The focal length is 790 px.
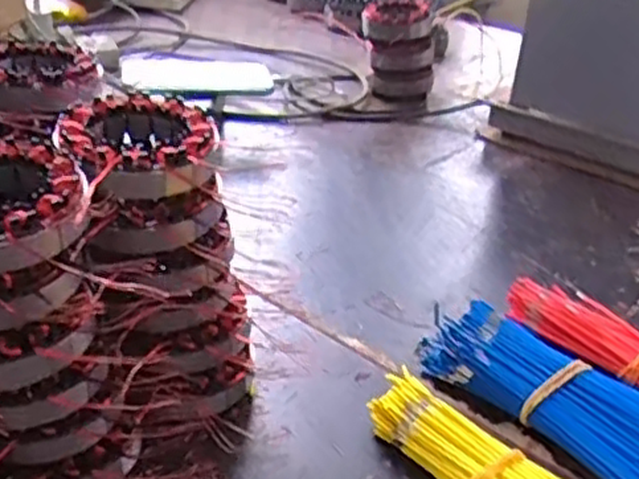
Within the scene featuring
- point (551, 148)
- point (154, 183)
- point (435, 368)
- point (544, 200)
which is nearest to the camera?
point (154, 183)

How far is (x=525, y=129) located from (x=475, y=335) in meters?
0.451

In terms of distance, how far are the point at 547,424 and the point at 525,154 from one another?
482mm

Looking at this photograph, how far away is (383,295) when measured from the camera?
0.640 meters

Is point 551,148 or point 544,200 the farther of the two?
point 551,148

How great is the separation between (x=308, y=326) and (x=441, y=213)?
24.6 centimetres

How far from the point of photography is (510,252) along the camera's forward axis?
72.8 centimetres

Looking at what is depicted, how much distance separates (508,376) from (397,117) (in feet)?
1.815

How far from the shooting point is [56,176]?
38.1 cm

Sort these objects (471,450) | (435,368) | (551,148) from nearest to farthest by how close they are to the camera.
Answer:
(471,450), (435,368), (551,148)

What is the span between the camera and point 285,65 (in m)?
1.196

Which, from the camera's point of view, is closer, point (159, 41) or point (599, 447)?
point (599, 447)

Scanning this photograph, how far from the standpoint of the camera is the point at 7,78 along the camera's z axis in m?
0.488

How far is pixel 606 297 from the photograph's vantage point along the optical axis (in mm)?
673

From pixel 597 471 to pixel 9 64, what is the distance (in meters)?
0.464

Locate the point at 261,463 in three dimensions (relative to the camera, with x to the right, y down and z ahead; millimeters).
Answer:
(-36, 137, 479)

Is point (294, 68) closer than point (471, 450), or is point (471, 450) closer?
point (471, 450)

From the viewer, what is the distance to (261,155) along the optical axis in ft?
2.843

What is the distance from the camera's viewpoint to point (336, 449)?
1.623 feet

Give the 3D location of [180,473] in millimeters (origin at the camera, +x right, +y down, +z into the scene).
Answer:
(-82, 138, 462)

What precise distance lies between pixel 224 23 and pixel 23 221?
112.0 centimetres

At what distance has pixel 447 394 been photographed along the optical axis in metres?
0.541

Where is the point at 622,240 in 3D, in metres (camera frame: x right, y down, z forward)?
(0.283, 0.001, 0.753)
